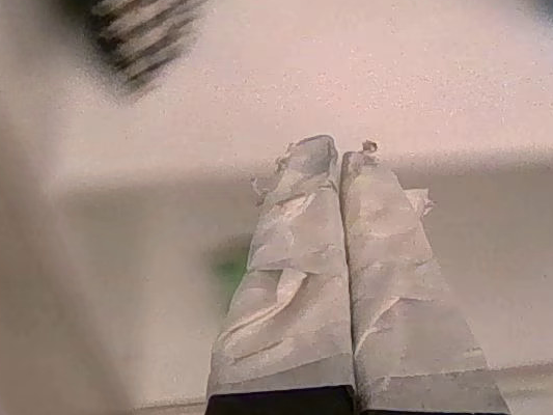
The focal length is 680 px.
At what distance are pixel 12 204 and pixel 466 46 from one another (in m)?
0.346

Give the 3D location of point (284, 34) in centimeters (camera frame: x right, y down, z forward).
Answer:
(0.6, -13.2, 51.2)

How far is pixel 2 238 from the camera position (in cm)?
41.3

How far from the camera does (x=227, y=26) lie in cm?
51.6

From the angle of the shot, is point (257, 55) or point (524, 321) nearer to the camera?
point (257, 55)

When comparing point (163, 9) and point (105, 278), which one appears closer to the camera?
point (163, 9)

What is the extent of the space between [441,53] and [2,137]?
1.041 feet

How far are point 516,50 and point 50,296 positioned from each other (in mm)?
395

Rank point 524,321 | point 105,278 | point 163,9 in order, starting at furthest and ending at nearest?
point 524,321
point 105,278
point 163,9

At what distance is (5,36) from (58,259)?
179 millimetres

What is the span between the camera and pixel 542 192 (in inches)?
39.47

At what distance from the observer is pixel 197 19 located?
1.702 ft

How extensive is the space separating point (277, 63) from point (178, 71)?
7.2 centimetres

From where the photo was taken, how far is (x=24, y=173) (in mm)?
422

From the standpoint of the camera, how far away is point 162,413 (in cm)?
79.7

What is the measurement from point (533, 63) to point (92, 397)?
47.3 centimetres

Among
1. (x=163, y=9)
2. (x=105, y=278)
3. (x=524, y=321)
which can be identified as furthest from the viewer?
(x=524, y=321)

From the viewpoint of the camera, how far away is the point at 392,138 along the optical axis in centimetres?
45.8

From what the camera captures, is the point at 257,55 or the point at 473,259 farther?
the point at 473,259

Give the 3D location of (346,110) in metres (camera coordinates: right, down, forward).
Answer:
(0.048, -0.068, 0.472)

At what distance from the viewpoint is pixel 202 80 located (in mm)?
482

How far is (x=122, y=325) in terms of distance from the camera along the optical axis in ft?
2.318

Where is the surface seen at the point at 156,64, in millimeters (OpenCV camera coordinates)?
(-85, -101, 474)
